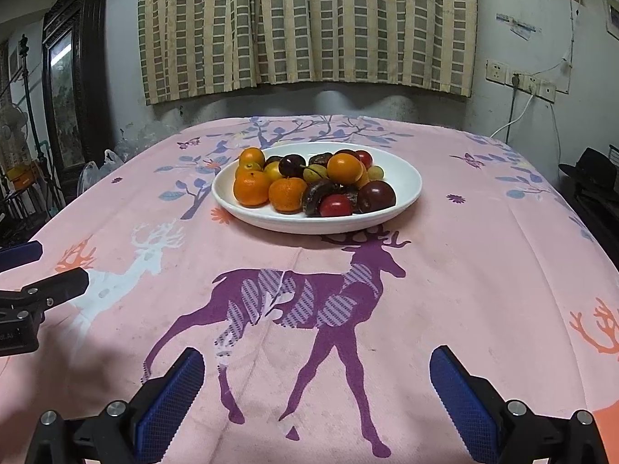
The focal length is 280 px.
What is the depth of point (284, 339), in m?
0.187
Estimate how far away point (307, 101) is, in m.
0.995
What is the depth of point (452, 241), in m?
0.261
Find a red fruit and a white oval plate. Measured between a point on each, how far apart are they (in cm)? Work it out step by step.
Red fruit: at (335, 206), depth ≈ 26.3 cm
White oval plate: at (403, 175), depth ≈ 33.9 cm
Gap in the image plane ≈ 11.3 cm
Depth gap = 33.9 − 26.3 = 7.6 cm
Distance = √(gap in the image plane² + depth gap²) = √(11.3² + 7.6²) = 13.6 cm
